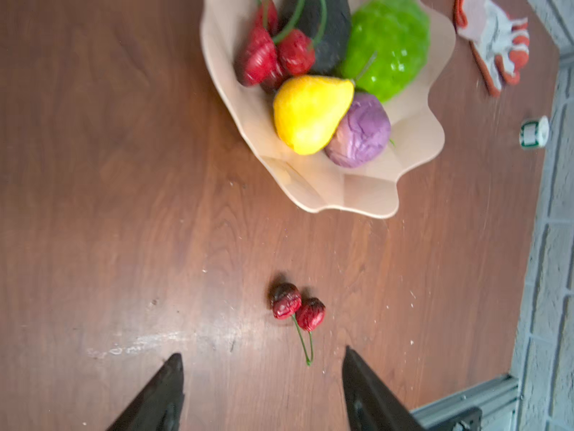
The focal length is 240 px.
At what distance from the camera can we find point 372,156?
0.22m

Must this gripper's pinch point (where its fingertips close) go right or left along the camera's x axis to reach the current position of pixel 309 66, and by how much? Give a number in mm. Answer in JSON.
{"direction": "right", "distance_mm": 26}

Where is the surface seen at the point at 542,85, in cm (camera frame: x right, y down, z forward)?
(57.5, -27.5, 61.7)

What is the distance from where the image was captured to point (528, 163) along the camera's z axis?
0.60 metres

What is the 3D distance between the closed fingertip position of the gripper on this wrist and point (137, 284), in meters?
0.14

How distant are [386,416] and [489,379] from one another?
71.0 cm

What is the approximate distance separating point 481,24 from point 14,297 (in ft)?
2.14

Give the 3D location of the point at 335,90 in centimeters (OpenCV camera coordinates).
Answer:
(3.4, -8.4, 18.3)

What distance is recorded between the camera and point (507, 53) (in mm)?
468

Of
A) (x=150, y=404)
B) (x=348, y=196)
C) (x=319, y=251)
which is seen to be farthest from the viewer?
(x=319, y=251)

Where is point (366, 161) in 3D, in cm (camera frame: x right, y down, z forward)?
(6.8, -4.4, 22.1)

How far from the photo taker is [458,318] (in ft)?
1.54

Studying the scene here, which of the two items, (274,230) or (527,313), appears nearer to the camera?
(274,230)

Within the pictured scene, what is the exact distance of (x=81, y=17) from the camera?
15.2 centimetres

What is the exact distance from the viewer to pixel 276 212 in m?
0.24

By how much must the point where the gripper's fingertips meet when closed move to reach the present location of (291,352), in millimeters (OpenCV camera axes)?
(14, 86, 169)

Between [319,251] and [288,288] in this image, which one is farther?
[319,251]

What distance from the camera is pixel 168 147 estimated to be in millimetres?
184

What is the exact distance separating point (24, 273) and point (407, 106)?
364mm

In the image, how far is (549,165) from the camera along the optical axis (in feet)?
2.24

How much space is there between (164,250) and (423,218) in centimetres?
36.6

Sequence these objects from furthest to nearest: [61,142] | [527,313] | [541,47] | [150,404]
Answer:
[527,313]
[541,47]
[61,142]
[150,404]

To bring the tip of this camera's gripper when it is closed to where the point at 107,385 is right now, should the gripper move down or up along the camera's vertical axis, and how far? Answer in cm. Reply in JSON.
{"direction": "down", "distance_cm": 6.6}

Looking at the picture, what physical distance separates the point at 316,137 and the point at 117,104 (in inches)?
5.76

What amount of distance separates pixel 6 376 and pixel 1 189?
112 millimetres

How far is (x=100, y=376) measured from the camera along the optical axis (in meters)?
0.16

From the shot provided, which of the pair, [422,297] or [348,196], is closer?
[348,196]
